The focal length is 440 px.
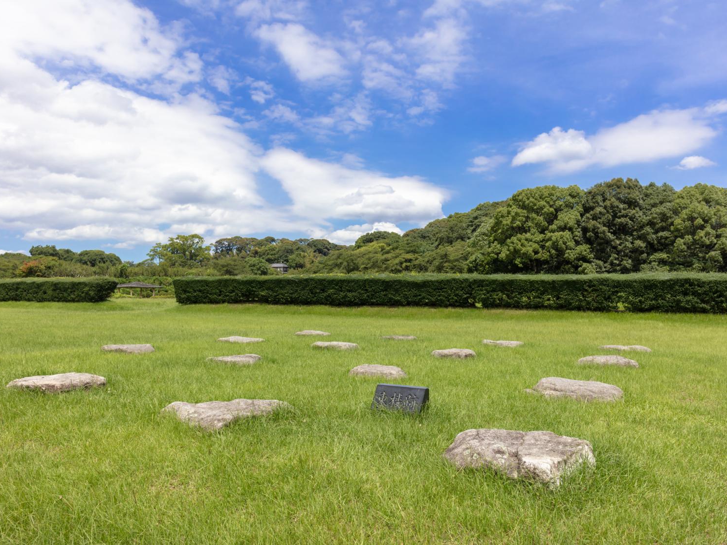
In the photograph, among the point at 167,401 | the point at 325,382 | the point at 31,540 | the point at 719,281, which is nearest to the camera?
the point at 31,540

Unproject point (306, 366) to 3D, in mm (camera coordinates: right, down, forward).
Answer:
(-911, 1504, 7024)

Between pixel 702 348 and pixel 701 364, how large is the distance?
9.77 ft

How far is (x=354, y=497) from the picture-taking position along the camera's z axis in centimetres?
273

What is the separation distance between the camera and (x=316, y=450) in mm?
3387

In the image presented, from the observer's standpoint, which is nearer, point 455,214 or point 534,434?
point 534,434

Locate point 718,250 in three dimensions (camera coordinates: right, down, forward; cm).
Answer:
(2227, -135, 2696)

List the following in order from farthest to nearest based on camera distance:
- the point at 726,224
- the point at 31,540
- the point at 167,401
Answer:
the point at 726,224 → the point at 167,401 → the point at 31,540

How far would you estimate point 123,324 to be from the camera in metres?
15.5

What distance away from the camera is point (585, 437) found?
360cm

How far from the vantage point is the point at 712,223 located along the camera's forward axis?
27542mm

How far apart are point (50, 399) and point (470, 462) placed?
4.51 meters

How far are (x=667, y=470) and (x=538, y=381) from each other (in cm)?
285

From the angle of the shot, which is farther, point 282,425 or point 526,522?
point 282,425

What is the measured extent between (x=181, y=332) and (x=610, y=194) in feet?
98.6

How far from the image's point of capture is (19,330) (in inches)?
493

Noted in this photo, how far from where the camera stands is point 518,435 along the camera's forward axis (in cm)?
322

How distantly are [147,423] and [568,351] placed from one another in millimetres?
7932

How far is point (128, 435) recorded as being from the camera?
379 cm

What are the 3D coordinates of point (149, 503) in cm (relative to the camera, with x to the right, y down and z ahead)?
(-131, 142, 270)

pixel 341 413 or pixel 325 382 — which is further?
pixel 325 382

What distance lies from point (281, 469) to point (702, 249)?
33085mm

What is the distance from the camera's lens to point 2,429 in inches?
157
